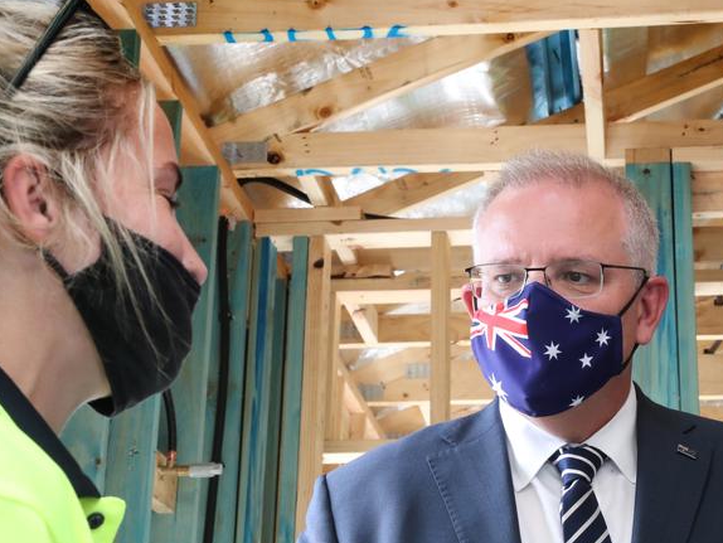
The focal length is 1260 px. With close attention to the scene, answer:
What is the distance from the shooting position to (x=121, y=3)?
140 inches

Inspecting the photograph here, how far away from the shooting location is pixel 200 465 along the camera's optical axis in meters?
3.70

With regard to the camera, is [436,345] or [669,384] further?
[436,345]

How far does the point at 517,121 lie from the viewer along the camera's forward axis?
4.90 m

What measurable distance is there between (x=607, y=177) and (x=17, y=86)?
1.28 metres

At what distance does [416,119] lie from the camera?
193 inches

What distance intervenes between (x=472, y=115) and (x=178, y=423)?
169cm

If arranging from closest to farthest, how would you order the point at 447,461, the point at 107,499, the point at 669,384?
1. the point at 107,499
2. the point at 447,461
3. the point at 669,384

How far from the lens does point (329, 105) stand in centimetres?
443

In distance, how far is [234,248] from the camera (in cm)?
482

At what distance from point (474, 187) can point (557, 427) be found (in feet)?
10.5

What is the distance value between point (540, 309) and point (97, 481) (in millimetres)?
1473

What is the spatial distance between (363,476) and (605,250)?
0.57 m

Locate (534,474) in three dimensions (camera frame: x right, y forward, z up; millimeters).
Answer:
(280, 2040, -327)

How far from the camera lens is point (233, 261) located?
477cm

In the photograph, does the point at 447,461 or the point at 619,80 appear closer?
the point at 447,461

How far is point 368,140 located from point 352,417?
3.37 m

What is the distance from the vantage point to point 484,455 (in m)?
2.08

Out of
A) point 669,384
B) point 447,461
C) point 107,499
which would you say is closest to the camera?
point 107,499

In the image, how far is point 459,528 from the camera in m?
1.99

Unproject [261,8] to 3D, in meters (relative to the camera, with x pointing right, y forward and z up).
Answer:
(-0.30, 3.76, 0.78)

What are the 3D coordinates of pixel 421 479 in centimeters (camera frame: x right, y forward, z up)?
(10, 208, -34)

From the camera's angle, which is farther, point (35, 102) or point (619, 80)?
point (619, 80)
